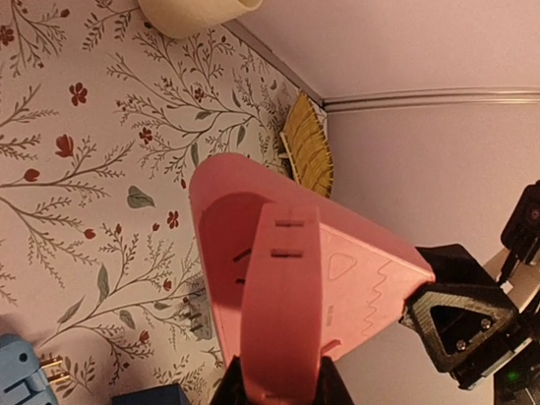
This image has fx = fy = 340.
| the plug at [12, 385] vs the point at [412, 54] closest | plug at [12, 385] |
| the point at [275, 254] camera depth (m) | 0.076 |
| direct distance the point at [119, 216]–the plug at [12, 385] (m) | 0.149 |
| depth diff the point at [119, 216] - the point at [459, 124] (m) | -0.421 |
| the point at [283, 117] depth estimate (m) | 0.529 |
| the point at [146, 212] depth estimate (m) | 0.271 |
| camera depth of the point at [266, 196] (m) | 0.109 |
